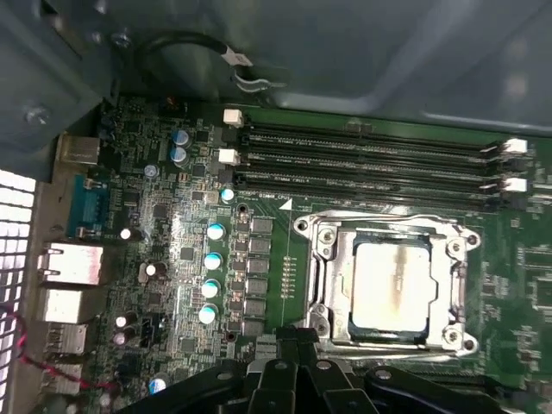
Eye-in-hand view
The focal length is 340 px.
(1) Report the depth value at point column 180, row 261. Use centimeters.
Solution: Roughly 18.0 centimeters from the viewpoint.
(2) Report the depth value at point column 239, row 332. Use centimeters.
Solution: Roughly 17.8 centimeters from the viewpoint.
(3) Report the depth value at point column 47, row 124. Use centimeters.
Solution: Roughly 12.0 centimeters from the viewpoint.
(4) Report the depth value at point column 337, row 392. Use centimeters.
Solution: Roughly 9.5 centimeters from the viewpoint.
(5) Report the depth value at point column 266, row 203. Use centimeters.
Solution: Roughly 18.5 centimeters from the viewpoint.
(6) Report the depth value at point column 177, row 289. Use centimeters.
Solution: Roughly 17.8 centimeters from the viewpoint.
